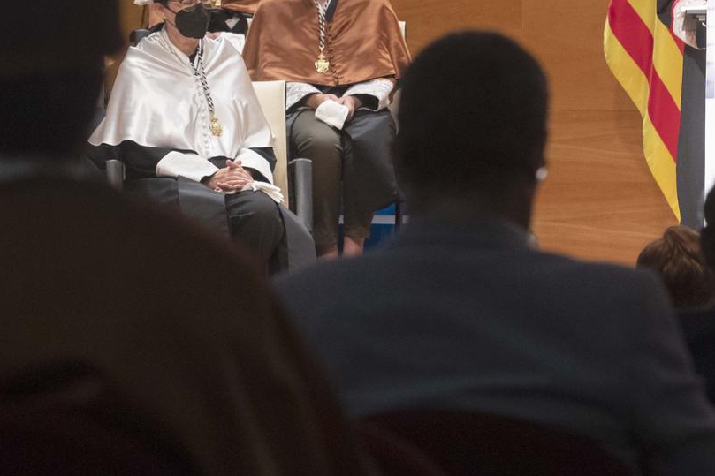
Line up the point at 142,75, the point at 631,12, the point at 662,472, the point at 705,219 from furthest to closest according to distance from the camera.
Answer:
the point at 631,12 > the point at 142,75 > the point at 705,219 > the point at 662,472

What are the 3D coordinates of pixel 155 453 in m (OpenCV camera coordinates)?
(-0.14, 0.15, 2.59)

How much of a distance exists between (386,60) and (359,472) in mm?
11690

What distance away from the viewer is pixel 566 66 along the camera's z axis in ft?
55.1

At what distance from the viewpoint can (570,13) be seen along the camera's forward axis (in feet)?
55.5

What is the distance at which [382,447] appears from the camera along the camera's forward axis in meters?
3.08

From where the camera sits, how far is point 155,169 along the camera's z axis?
12.9m

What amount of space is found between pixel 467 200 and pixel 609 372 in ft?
1.10

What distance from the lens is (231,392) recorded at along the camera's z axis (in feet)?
8.65

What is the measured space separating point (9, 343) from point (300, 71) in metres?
11.8

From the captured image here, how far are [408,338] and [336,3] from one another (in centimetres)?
1092

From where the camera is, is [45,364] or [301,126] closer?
[45,364]

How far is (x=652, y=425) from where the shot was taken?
3657mm

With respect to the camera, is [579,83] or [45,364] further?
[579,83]

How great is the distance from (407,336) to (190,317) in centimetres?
112

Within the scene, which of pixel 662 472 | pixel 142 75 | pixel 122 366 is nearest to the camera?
pixel 122 366

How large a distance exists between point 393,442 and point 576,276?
2.19 ft

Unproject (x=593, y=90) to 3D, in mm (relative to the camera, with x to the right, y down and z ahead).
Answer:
(1043, -653, 16798)

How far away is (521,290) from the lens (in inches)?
147

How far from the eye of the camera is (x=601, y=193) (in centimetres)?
1678

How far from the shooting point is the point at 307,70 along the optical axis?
14.4 meters

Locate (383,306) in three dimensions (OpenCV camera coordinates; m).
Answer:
(0.03, 0.07, 3.81)

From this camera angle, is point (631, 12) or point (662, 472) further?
point (631, 12)
